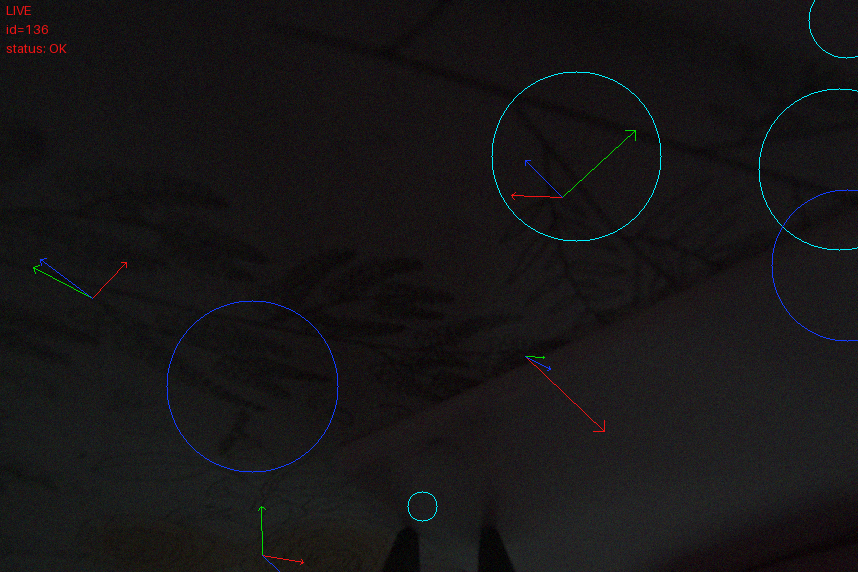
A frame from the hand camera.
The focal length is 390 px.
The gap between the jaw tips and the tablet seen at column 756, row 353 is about 7.4 centimetres.
